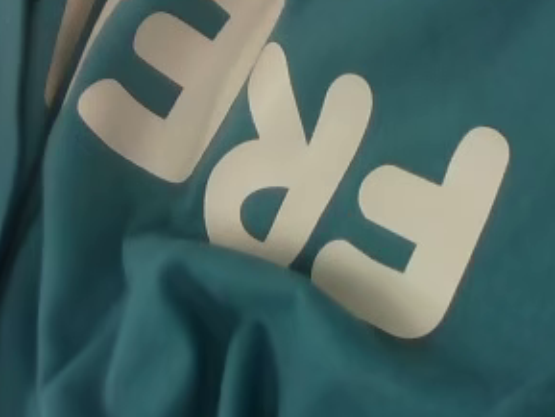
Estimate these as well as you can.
Operator: Find the depth of the point at (96, 108). Report lengths in centimetres. Tell me briefly.
Robot: The camera sees the point at (96, 108) at a depth of 27.8 cm.
Operator: i need the depth for the point at (219, 212)
Report lengths in centimetres. Tell me briefly.
Robot: The distance from the camera to the point at (219, 212) is 27.1 cm.
Operator: What's the distance between the point at (89, 281) and the letters @ (313, 181), in centimetres? Tell me briefly.
Robot: The point at (89, 281) and the letters @ (313, 181) sit about 6.0 cm from each other.
